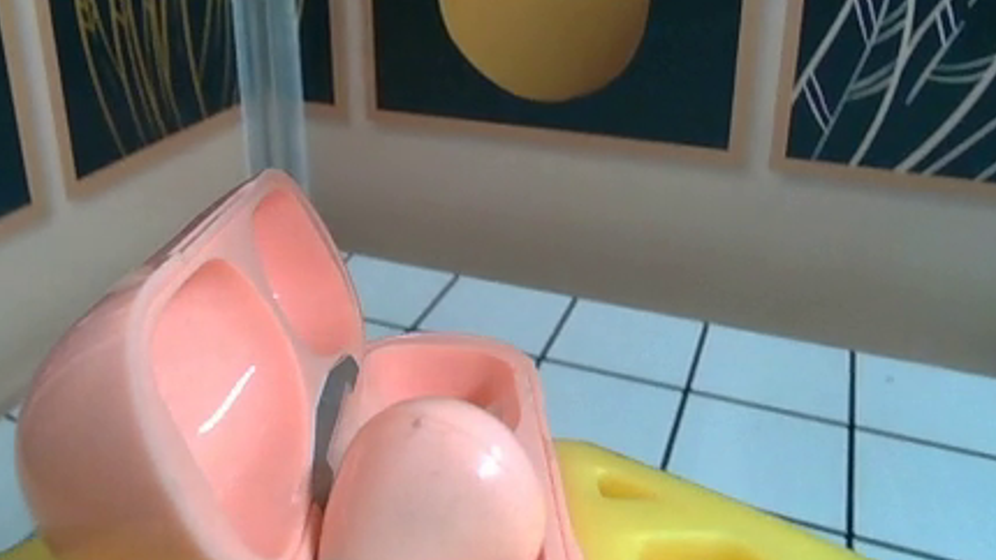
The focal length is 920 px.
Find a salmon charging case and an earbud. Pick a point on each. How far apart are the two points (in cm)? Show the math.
Salmon charging case: at (228, 426), depth ≈ 6.5 cm
Earbud: at (434, 519), depth ≈ 5.8 cm
Offset in the image plane ≈ 1.5 cm
Depth offset = 6.5 - 5.8 = 0.7 cm
Total distance = √(offset in the image plane² + depth offset²) = √(1.5² + 0.7²) = 1.7 cm
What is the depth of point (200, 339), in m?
0.068
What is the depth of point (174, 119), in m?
0.763
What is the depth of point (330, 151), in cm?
87.1
